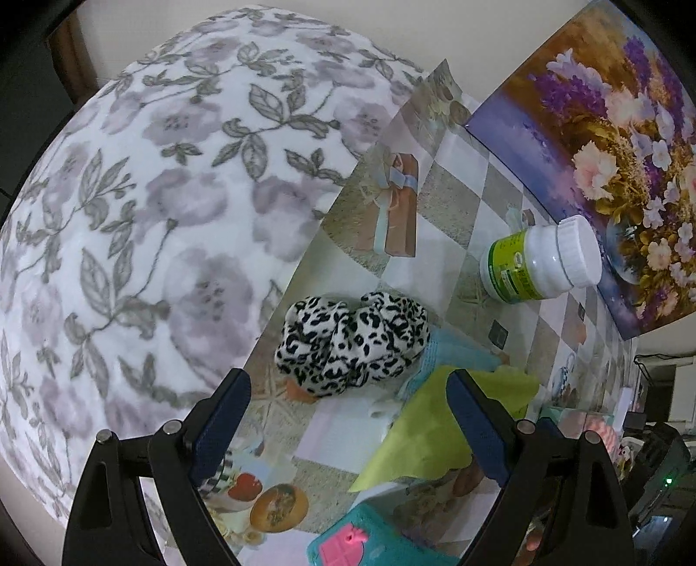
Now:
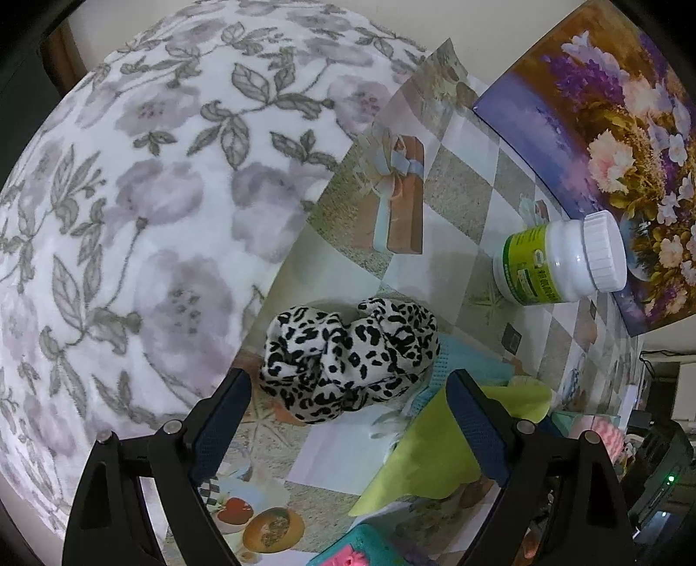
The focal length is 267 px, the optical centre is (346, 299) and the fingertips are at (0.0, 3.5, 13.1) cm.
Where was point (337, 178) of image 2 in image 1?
[345, 190]
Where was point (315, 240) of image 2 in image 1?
[326, 242]
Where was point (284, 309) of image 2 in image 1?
[300, 298]
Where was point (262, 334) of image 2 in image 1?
[280, 319]
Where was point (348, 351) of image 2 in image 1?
[353, 333]
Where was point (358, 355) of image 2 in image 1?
[362, 336]
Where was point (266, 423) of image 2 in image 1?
[278, 400]
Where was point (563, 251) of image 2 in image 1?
[540, 253]
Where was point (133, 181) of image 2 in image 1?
[163, 187]
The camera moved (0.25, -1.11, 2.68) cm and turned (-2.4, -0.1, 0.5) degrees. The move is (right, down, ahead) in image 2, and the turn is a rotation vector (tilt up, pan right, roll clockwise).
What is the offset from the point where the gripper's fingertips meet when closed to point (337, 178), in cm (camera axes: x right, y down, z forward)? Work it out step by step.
Same point in image 1: (345, 190)
Lens distortion: small
With the camera's turn undone = (345, 190) rotated by (2.4, 0.1, -0.5) degrees = (344, 177)
Parallax in x = 344 - 337 = 7 px, too small to triangulate
Depth by eye ~ 13.3 cm
Right of the camera ~ -0.5 cm
Down from the camera ~ -6.5 cm
From the fingertips = (right, down, depth) - fingertips = (-0.5, -6.5, 13.3) - (0.0, 3.5, 13.1) = (-0.5, -10.0, 0.2) cm
Would the fingertips close on that exact spot? no
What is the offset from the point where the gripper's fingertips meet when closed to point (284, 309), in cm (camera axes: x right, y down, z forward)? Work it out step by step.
Same point in image 1: (300, 298)
Lens distortion: small
With the camera's turn undone = (300, 298) rotated by (2.4, 0.1, -0.5) degrees = (300, 287)
Parallax in y = 287 - 309 = -22 px
Pixels from centre = 287 - 299 = -12 px
Depth = (focal length * move down - pixels from centre * move ahead) / parallax = (267 * (-1.11) - (-12) * 2.68) / (-22) = (-296.37 - (-32.16)) / (-22) = -264.21 / (-22) = 12.0 cm
Right of the camera = (x - centre x) * depth / focal length = (284 - 346) * 12.0 / 267 = -2.8 cm
Down from the camera = (y - centre y) * depth / focal length = (309 - 299) * 12.0 / 267 = 0.4 cm
From the fingertips = (right, down, depth) - fingertips = (-2.8, 0.4, 12.0) - (0.0, 3.5, 13.1) = (-2.8, -3.1, -1.1) cm
Would the fingertips close on that exact spot? no
